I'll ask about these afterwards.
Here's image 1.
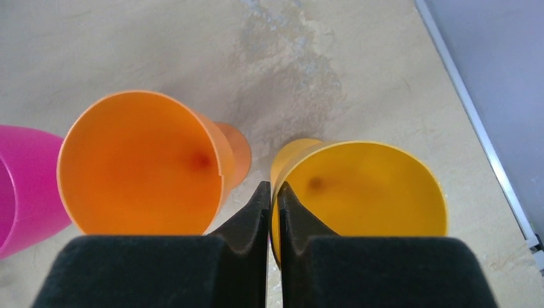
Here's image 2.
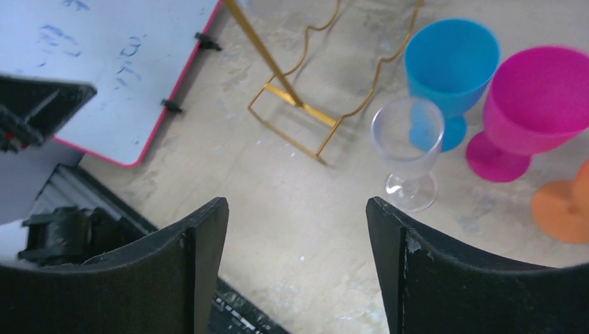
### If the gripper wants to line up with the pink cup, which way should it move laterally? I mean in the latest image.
right

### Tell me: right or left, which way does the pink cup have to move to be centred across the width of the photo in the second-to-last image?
right

